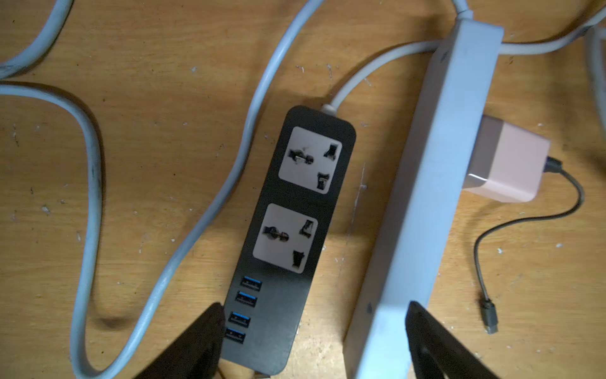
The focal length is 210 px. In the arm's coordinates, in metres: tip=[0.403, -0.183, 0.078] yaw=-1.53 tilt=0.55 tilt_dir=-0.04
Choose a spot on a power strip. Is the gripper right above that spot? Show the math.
Power strip: at (270, 286)
Where the gripper would land: (307, 282)
Error right in the image ≈ -0.024 m
Error up in the image ≈ -0.002 m
Image right, in the arm's axes = (cos(yaw), sin(yaw)) = (cos(-1.53), sin(-1.53)) = (0.041, -0.999)
Image up, in the arm's axes = (-sin(yaw), cos(yaw)) = (0.999, 0.041)
Move = error right × image right + error up × image up = -0.024 × (0.041, -0.999) + (-0.002) × (0.999, 0.041) = (-0.003, 0.024) m
Goal = tip + move = (0.403, -0.183) + (-0.003, 0.024) = (0.400, -0.159) m
Distance to move = √((-0.003)² + 0.024²) = 0.024 m
Lined up (within 0.02 m)? 0.024 ≥ 0.02, so no
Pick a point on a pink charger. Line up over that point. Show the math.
Pink charger: at (510, 153)
Where the gripper would land: (307, 282)
Error right in the image ≈ 0.123 m
Error up in the image ≈ 0.073 m
Image right, in the arm's axes = (cos(yaw), sin(yaw)) = (cos(-1.53), sin(-1.53)) = (0.041, -0.999)
Image up, in the arm's axes = (-sin(yaw), cos(yaw)) = (0.999, 0.041)
Move = error right × image right + error up × image up = 0.123 × (0.041, -0.999) + 0.073 × (0.999, 0.041) = (0.078, -0.120) m
Goal = tip + move = (0.403, -0.183) + (0.078, -0.120) = (0.481, -0.303) m
Distance to move = √(0.078² + (-0.120)²) = 0.143 m
Lined up before the move (within 0.02 m)? 0.143 ≥ 0.02, so no
